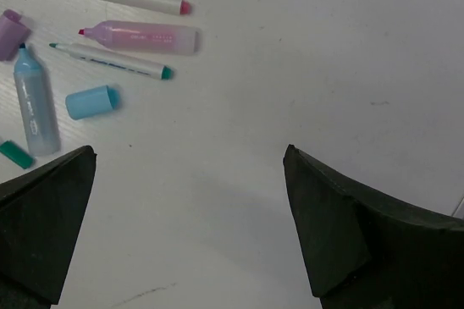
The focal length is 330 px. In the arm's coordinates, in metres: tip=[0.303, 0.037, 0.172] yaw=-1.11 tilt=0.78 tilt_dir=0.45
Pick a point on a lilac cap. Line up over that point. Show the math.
Lilac cap: pixel (0, 45)
Where the gripper would land: (193, 116)
Offset right in the image ≈ -0.169 m
Offset up in the image ≈ 0.065 m
Image right, in the arm's axes = (cos(yaw), sin(yaw)) = (cos(-1.11), sin(-1.11)) = (0.445, -0.896)
Image up, in the arm's axes = (-sin(yaw), cos(yaw)) = (0.896, 0.445)
Move = offset right * image right + offset up * image up = -0.169 * (0.445, -0.896) + 0.065 * (0.896, 0.445) = (-0.017, 0.180) m
New position = tip + move = (0.303, 0.037) + (-0.017, 0.180) = (0.286, 0.217) m
Length of the move = sqrt((-0.017)^2 + 0.180^2) = 0.181 m
Lined up to begin with (within 0.02 m)? 0.181 >= 0.02, so no
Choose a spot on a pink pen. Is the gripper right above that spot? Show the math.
Pink pen: pixel (174, 39)
Where the gripper would land: (193, 116)
Offset right in the image ≈ -0.016 m
Offset up in the image ≈ 0.071 m
Image right, in the arm's axes = (cos(yaw), sin(yaw)) = (cos(-1.11), sin(-1.11)) = (0.445, -0.896)
Image up, in the arm's axes = (-sin(yaw), cos(yaw)) = (0.896, 0.445)
Move = offset right * image right + offset up * image up = -0.016 * (0.445, -0.896) + 0.071 * (0.896, 0.445) = (0.056, 0.046) m
New position = tip + move = (0.303, 0.037) + (0.056, 0.046) = (0.359, 0.083) m
Length of the move = sqrt(0.056^2 + 0.046^2) = 0.072 m
Lined up (within 0.02 m)? 0.072 >= 0.02, so no
